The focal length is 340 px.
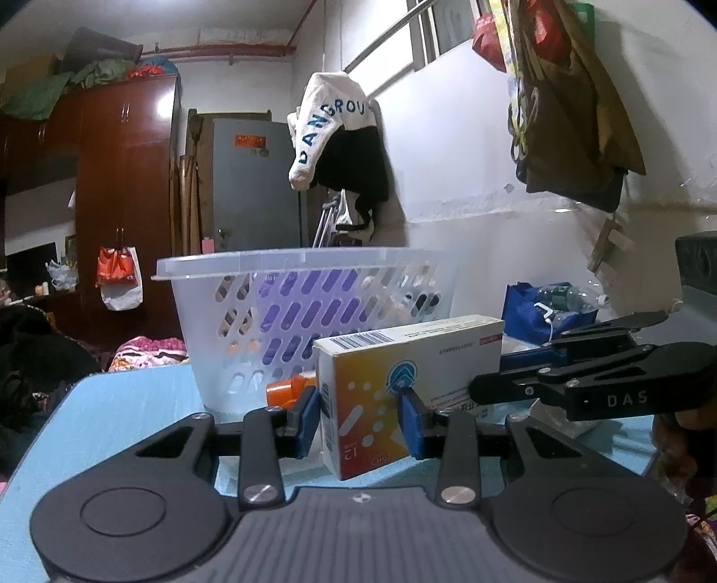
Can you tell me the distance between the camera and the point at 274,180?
260.9 centimetres

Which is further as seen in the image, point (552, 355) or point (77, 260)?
point (77, 260)

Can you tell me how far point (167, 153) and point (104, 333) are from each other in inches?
54.47

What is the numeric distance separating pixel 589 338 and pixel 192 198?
2.866 metres

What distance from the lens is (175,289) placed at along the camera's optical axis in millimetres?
228

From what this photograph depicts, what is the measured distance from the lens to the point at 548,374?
0.494 ft

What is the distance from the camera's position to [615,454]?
0.173 metres

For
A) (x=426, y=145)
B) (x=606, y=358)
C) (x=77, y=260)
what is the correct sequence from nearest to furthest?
(x=606, y=358) → (x=426, y=145) → (x=77, y=260)

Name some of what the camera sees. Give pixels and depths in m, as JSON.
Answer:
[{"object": "blue worktop", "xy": [112, 413], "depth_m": 0.240}]

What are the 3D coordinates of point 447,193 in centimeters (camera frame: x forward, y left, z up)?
(114.6, -32.6, 46.0)

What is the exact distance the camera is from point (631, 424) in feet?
0.666

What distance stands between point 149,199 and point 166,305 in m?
0.778

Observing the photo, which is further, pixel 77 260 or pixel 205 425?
pixel 77 260

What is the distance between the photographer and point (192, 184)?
2.392m

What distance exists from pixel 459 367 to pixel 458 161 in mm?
1101

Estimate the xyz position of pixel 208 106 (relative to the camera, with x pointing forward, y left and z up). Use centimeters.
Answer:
(237.7, 137.3, 194.1)

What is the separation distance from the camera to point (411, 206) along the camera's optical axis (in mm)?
1353

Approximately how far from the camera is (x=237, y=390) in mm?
253
